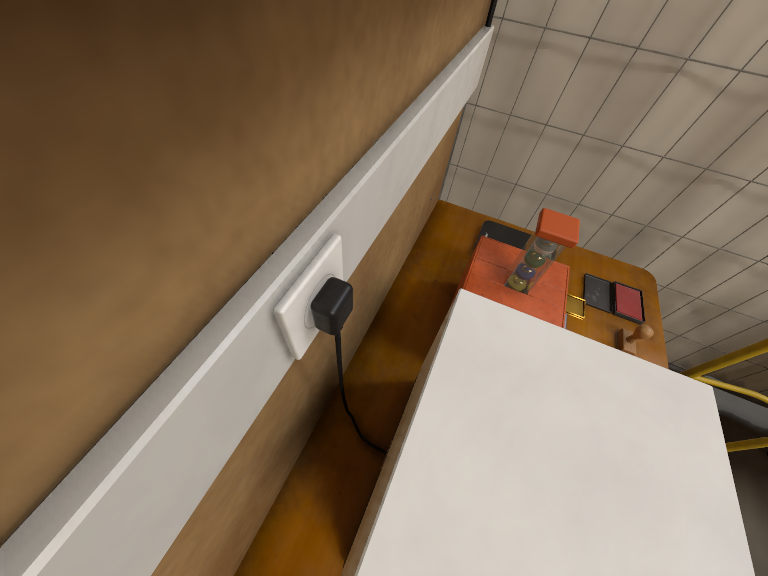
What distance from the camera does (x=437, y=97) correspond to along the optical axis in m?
0.396

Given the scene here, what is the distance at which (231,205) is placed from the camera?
163 millimetres

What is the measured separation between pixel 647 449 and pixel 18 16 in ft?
1.452

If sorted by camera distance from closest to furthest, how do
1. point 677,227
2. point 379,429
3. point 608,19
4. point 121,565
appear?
point 121,565 < point 379,429 < point 608,19 < point 677,227

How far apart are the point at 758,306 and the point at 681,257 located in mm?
326

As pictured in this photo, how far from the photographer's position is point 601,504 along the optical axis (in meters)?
0.247

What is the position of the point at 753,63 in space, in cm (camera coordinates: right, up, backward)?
(83.4, 50.6, -67.8)

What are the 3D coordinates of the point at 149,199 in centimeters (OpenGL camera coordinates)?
(-9.4, 3.6, -12.1)

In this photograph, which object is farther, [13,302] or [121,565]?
[121,565]

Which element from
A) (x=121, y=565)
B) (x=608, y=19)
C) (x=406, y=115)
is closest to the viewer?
(x=121, y=565)

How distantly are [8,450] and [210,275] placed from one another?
3.81 inches

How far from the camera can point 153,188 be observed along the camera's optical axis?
0.121 m

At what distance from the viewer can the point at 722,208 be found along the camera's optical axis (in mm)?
893

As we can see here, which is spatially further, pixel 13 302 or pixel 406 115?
pixel 406 115

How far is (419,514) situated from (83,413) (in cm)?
22.4

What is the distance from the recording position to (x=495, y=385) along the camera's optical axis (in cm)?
29.8

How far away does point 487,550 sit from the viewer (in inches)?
8.82

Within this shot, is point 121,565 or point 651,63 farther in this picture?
point 651,63

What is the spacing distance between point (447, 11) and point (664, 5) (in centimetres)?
65.2

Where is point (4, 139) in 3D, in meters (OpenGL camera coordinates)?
(-0.101, 0.039, -0.080)

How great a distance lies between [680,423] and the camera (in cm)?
29.1

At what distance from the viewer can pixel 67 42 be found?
8.4 centimetres

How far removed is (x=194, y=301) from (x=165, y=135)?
0.084 metres
